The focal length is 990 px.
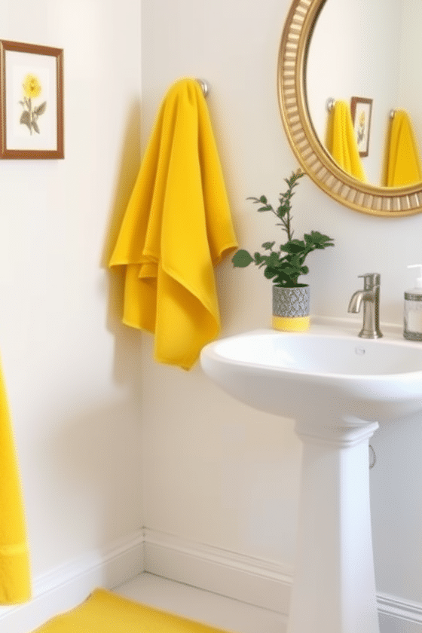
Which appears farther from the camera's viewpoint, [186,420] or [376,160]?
[186,420]

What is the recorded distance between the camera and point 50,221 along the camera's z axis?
8.15 ft

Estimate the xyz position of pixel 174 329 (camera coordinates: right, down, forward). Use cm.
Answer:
(-10, 3, 261)

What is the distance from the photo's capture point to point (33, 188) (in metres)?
2.42

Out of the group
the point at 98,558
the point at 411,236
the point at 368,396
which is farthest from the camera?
the point at 98,558

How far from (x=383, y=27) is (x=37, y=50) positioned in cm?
82

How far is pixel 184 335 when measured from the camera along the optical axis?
2632 mm

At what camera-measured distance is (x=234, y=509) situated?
2.75 m

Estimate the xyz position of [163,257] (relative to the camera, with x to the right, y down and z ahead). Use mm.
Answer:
(-122, -151, 2520)

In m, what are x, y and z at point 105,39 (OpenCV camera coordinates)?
(-0.28, -0.73, 2.60)

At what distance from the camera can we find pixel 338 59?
239 cm

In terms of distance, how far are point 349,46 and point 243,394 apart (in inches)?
35.2

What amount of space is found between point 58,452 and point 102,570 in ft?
1.33

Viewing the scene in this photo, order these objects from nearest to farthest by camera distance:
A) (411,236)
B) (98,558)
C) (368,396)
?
(368,396), (411,236), (98,558)

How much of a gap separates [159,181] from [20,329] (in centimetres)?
52

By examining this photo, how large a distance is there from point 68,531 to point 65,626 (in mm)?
244

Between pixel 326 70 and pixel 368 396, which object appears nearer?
pixel 368 396

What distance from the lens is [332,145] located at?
2.42m

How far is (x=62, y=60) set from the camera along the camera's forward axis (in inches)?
96.6

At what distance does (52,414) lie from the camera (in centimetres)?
257

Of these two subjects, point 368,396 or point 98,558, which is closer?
point 368,396

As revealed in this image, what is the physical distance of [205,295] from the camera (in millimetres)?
2567

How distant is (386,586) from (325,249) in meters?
0.86
